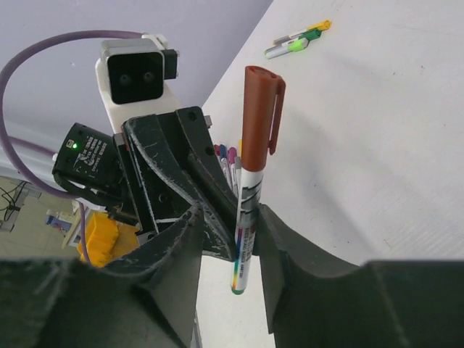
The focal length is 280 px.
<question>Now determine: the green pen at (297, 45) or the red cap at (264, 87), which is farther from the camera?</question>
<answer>the green pen</answer>
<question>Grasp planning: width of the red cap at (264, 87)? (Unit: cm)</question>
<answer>1.4 cm</answer>
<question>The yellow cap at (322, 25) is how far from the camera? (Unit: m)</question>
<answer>0.424 m</answer>
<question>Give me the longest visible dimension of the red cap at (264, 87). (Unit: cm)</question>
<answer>4.0 cm</answer>
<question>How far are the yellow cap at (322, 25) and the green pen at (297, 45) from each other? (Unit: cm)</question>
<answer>4.8 cm</answer>
